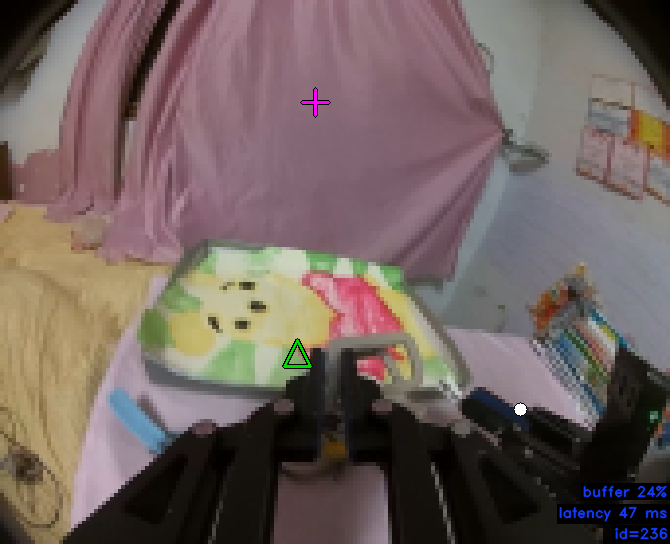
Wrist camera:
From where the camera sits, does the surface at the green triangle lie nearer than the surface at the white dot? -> no
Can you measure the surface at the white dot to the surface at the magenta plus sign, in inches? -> Roughly 40.6 inches.
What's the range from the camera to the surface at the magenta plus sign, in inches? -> About 30.2 inches.
